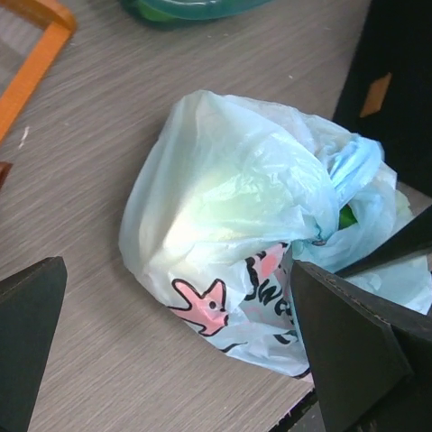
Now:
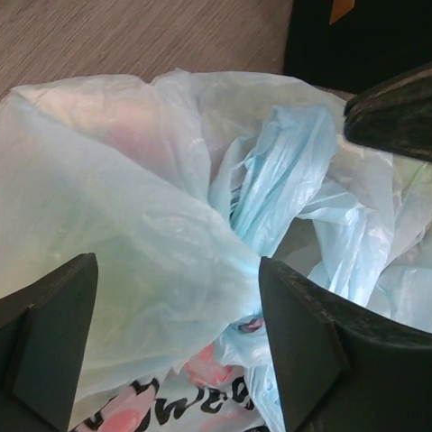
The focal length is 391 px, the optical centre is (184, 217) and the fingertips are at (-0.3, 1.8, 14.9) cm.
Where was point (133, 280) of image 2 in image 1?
[283, 192]
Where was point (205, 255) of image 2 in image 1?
[319, 190]
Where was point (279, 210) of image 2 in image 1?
[352, 184]
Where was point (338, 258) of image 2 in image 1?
[368, 220]
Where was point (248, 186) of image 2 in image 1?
[336, 168]
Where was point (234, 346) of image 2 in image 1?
[308, 250]
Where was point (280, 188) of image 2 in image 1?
[353, 173]
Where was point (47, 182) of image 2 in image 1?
[238, 135]
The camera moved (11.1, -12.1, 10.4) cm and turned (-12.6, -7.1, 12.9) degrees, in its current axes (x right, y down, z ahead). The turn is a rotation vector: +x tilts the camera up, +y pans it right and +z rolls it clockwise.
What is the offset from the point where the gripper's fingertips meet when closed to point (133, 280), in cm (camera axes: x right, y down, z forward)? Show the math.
In image 1: (283, 192)
Lens distortion: small
Corrected for the turn = (283, 192) rotated by (12.6, 7.1, -12.9) degrees = (323, 71)
Parallax in y = 71 - 280 = -209 px
Pixels from centre = 71 - 217 = -146 px
Depth = (focal length · move down - pixels from centre · move ahead) / parallax = (391 · (-12.1) - (-146) · 10.4) / (-209) = (-4731.1 - (-1518.4)) / (-209) = -3212.7 / (-209) = 15.4 cm
Right of the camera = (x - centre x) · depth / focal length = (133 - 184) · 15.4 / 391 = -2.0 cm
Down from the camera = (y - centre y) · depth / focal length = (280 - 217) · 15.4 / 391 = 2.5 cm
From the fingertips = (right, down, depth) - fingertips = (-2.0, 2.5, 15.4) - (-0.3, 1.8, 14.9) = (-1.7, 0.7, 0.5) cm
Would the fingertips close on that exact spot? yes
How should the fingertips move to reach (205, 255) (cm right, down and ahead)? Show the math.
In image 1: (319, 190)
Lens distortion: small
Corrected for the turn = (319, 190) rotated by (12.6, 7.1, -12.9) degrees = (363, 58)
Parallax in y = 58 - 255 = -197 px
Pixels from centre = 58 - 217 = -159 px
Depth = (focal length · move down - pixels from centre · move ahead) / parallax = (391 · (-12.1) - (-159) · 10.4) / (-197) = (-4731.1 - (-1653.6)) / (-197) = -3077.5 / (-197) = 15.6 cm
Right of the camera = (x - centre x) · depth / focal length = (205 - 184) · 15.6 / 391 = 0.8 cm
Down from the camera = (y - centre y) · depth / focal length = (255 - 217) · 15.6 / 391 = 1.5 cm
From the fingertips = (right, down, depth) - fingertips = (0.8, 1.5, 15.6) - (-0.3, 1.8, 14.9) = (1.1, -0.3, 0.7) cm
Would the fingertips close on that exact spot? maybe
